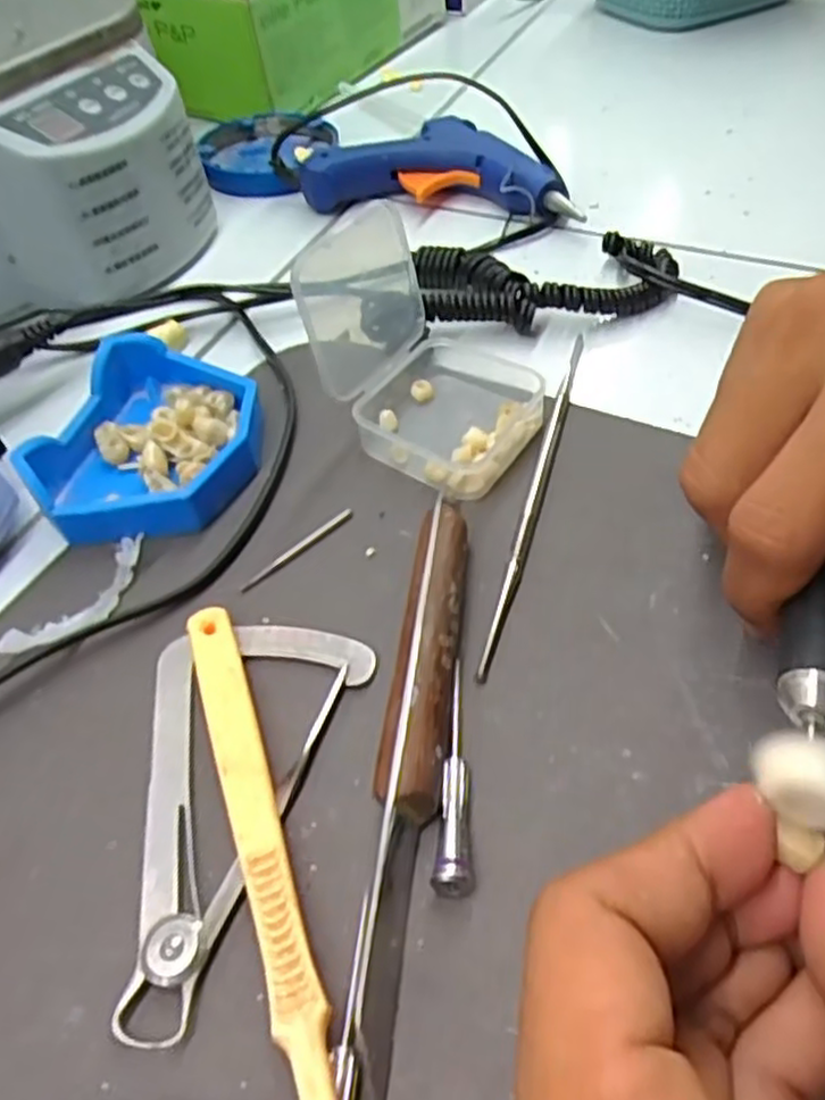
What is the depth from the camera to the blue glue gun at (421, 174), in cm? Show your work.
Opposite edges: (293, 163), (554, 170)
True span parallel to the image plane ≈ 13.7 cm
Span in the image = √((554 − 293)² + (170 − 163)²) = 261 px
Focal length ≈ 800 px
Distance from the camera = focal length × true span ÷ span in the image = 800 × 13.7 ÷ 261 = 42.0 cm
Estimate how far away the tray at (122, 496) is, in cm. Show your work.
Opposite edges: (13, 451), (262, 451)
True span parallel to the image plane ≈ 8.6 cm
Span in the image = 262 − 13 = 249 px
Distance from the camera = focal length × true span ÷ span in the image = 800 × 8.6 ÷ 249 = 27.6 cm
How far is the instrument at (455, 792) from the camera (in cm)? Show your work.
Opposite edges: (460, 659), (436, 893)
True span parallel to the image plane ≈ 5.9 cm
Span in the image = √((460 − 436)² + (893 − 659)²) = 235 px
Distance from the camera = focal length × true span ÷ span in the image = 800 × 5.9 ÷ 235 = 20.1 cm
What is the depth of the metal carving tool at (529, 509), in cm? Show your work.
Opposite edges: (582, 334), (481, 683)
True span parallel to the image plane ≈ 12.4 cm
Span in the image = √((582 − 481)² + (683 − 334)²) = 363 px
Distance from the camera = focal length × true span ÷ span in the image = 800 × 12.4 ÷ 363 = 27.3 cm
